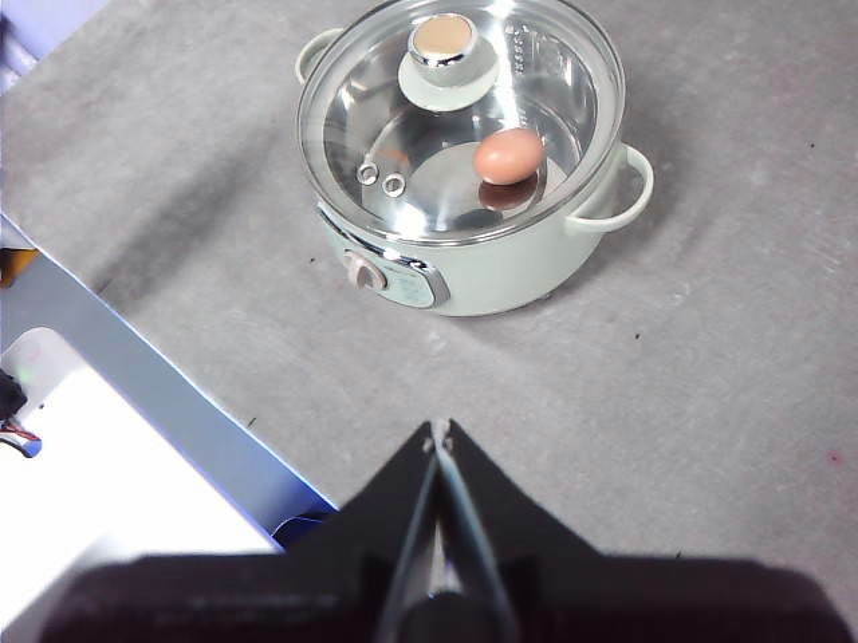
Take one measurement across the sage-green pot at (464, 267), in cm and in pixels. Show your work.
Physical size ~ 22.4 cm
Edge pixels: (315, 194), (624, 103)
Apparent size = sqrt((624 - 315)**2 + (194 - 103)**2) = 322 px
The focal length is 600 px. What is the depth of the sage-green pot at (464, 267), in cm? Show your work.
Depth = focal length * physical size / apparent size = 600 * 22.4 / 322 = 41.7 cm
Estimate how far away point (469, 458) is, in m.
0.111
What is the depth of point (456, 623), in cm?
7.6
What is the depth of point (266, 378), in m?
0.528
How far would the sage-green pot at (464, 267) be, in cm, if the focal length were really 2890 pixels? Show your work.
Depth = focal length * physical size / apparent size = 2890 * 22.4 / 322 = 201.0 cm
